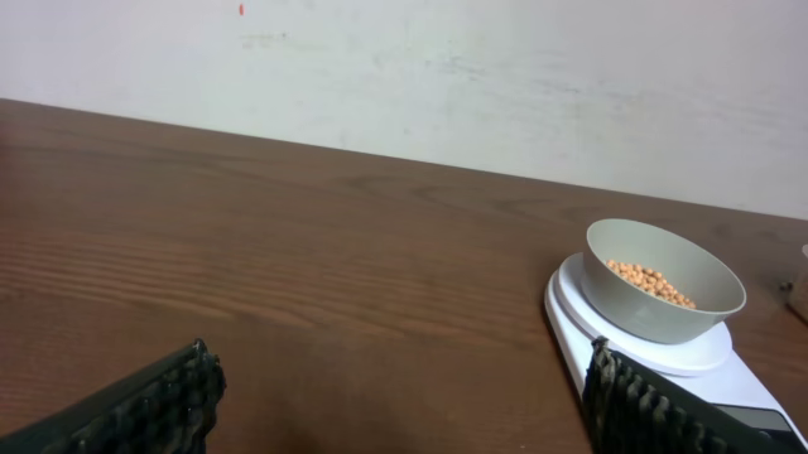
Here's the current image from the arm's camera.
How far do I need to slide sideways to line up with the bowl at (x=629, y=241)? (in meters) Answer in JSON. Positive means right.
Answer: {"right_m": 0.205}
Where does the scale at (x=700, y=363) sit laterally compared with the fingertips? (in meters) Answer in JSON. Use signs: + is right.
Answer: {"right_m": 0.224}
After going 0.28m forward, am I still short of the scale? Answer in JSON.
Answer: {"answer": false}
